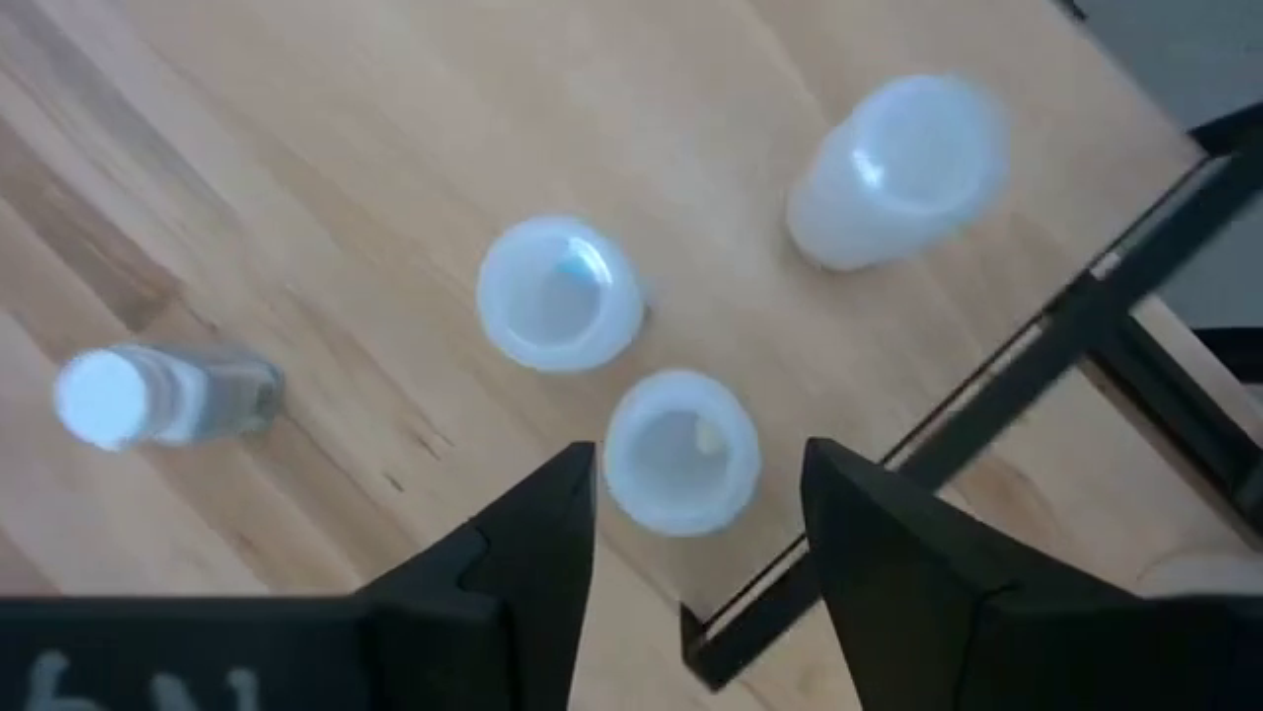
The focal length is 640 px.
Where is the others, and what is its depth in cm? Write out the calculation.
Pixel: (559, 293)
Edge pixels: (560, 216), (560, 372)
Apparent size = 372 - 216 = 156 px
Real size ≈ 3.2 cm
Distance = focal length · real size / apparent size = 640 · 3.2 / 156 = 13.1 cm
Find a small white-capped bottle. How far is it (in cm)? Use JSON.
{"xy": [147, 395], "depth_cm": 26.4}
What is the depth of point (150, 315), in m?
0.350
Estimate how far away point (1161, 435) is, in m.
0.325
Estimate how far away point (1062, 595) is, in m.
0.057
